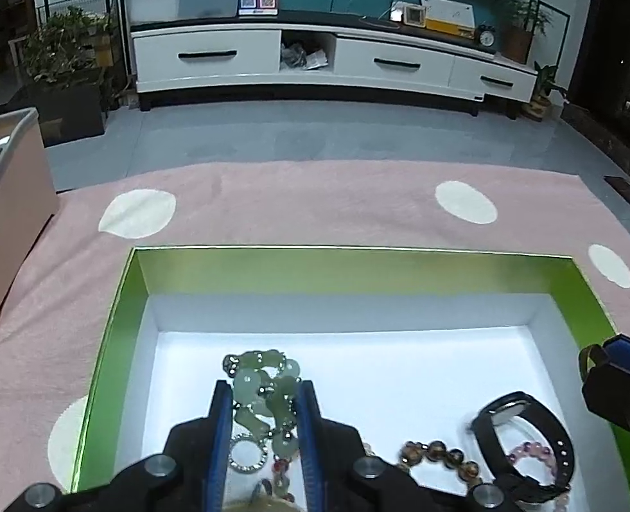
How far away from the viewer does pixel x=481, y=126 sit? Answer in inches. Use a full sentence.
The distance between the lens and pixel x=481, y=126 is 73 inches.

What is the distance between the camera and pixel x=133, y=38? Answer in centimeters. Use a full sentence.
The range from the camera to pixel x=133, y=38 is 128 centimeters.

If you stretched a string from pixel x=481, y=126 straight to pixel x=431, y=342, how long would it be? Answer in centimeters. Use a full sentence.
As the crow flies, pixel x=481, y=126 to pixel x=431, y=342 is 192 centimeters.

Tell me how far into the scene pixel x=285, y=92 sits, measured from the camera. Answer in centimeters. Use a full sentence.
Pixel x=285, y=92 has a depth from the camera of 167 centimeters.

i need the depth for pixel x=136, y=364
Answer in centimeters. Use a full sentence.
Measured from the camera, pixel x=136, y=364 is 18 centimeters away.

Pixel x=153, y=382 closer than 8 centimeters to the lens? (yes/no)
no

